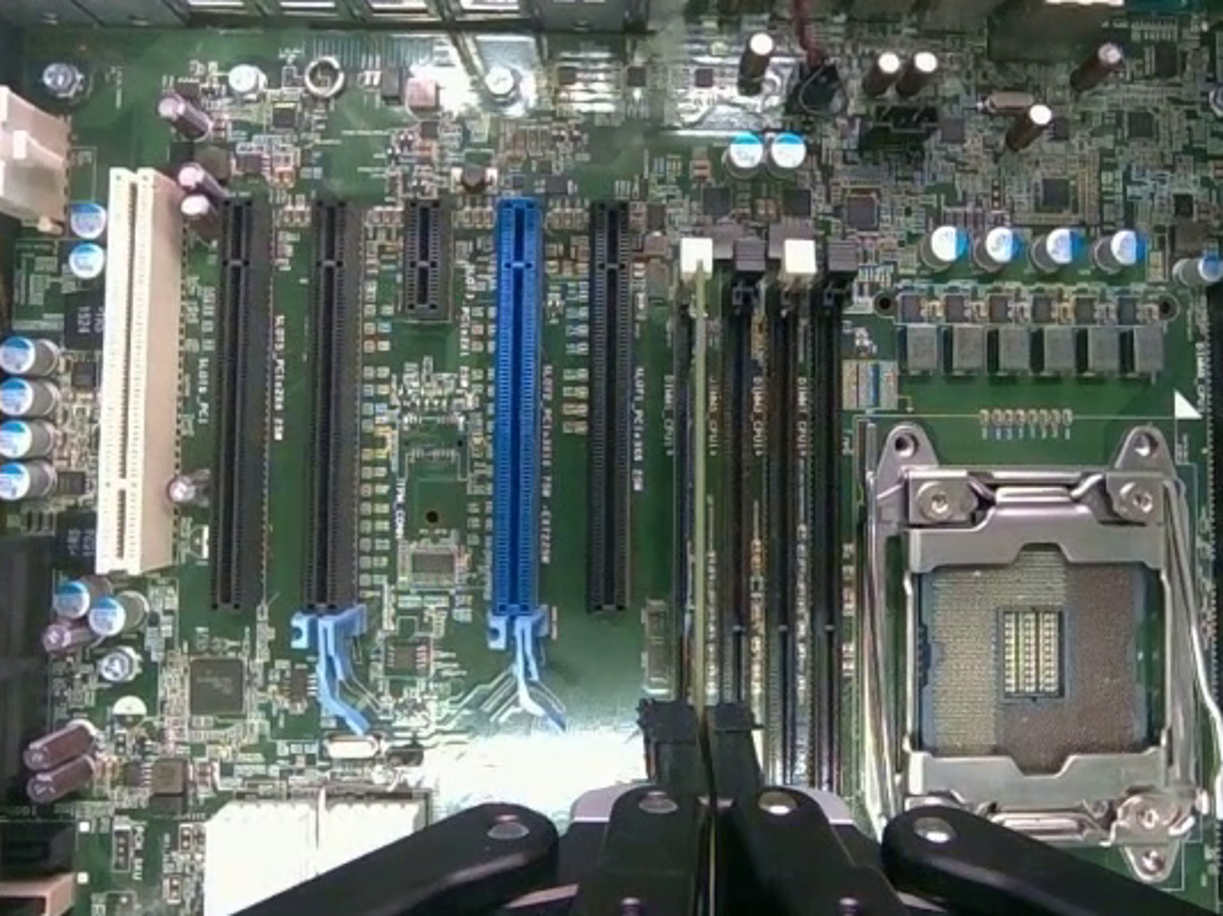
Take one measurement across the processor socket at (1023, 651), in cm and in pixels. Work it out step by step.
Physical span ≈ 7.9 cm
Edges: (864, 650), (1205, 654)
Span in the image = √((1205 − 864)² + (654 − 650)²) = 341 px
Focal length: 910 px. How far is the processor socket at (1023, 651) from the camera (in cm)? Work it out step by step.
Depth = focal length × physical span / span in the image = 910 × 7.9 / 341 = 21.1 cm
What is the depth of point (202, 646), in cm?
20.1
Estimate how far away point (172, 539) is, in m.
0.200
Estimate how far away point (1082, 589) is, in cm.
20.4
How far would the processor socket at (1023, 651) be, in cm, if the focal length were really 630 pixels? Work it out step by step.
Depth = focal length × physical span / span in the image = 630 × 7.9 / 341 = 14.6 cm
